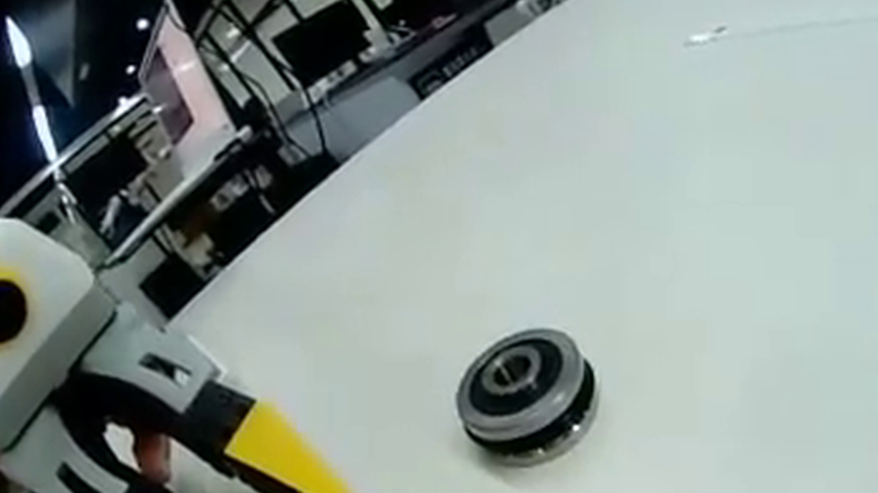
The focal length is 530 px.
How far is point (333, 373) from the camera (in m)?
0.26
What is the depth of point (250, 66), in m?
4.77
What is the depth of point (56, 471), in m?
0.15
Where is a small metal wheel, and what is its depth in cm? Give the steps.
Location: (524, 398)
Opposite edges: (469, 437), (585, 360)
Size in the image = sqrt((585 - 469)^2 + (437 - 360)^2) = 139 px
True size ≈ 4.0 cm
Distance from the camera = focal length * true size / size in the image = 530 * 4.0 / 139 = 15.3 cm
